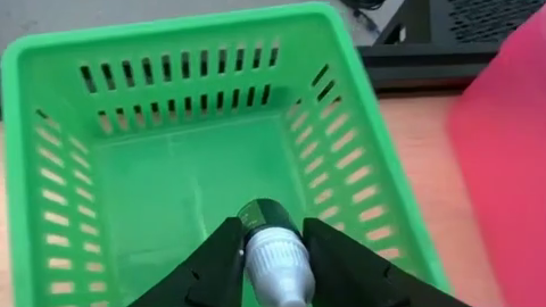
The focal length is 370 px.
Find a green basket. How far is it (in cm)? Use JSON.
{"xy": [180, 117], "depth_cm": 16.1}
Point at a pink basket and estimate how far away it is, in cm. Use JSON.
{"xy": [523, 117], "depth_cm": 14.3}
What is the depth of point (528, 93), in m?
0.139
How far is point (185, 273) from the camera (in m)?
0.071
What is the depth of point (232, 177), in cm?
16.4
